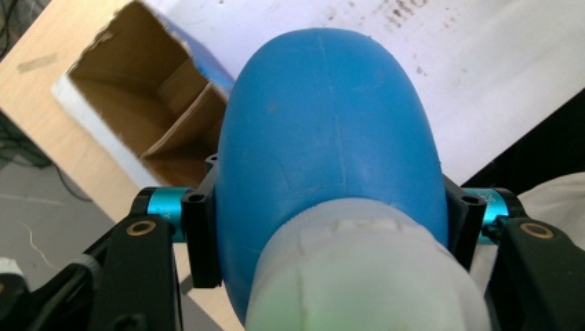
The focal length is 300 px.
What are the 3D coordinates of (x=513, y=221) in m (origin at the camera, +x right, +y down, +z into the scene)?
(0.055, 0.014, 0.074)

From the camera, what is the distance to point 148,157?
0.28m

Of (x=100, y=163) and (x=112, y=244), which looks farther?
(x=100, y=163)

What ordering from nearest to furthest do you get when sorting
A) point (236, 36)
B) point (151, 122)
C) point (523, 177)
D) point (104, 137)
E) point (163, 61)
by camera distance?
1. point (151, 122)
2. point (163, 61)
3. point (236, 36)
4. point (104, 137)
5. point (523, 177)

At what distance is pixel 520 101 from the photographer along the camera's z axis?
40.1 cm

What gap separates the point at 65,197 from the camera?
3.780 ft

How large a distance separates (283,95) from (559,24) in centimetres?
48.8

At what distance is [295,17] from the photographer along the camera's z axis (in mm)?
400

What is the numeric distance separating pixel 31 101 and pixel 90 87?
0.859ft

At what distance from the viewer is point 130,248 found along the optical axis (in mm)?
65

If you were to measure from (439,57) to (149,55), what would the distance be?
1.204 ft

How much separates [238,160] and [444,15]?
42.5cm

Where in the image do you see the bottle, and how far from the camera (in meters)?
(331, 130), 0.075 meters

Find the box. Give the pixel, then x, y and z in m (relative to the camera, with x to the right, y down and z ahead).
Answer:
(137,109), at (-0.176, -0.063, 0.337)

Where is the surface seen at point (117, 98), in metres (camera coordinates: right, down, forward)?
(-0.186, -0.071, 0.317)

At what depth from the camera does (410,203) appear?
0.241ft

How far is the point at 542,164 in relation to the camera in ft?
1.80

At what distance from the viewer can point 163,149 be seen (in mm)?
295

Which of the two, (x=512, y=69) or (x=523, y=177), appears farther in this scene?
(x=523, y=177)
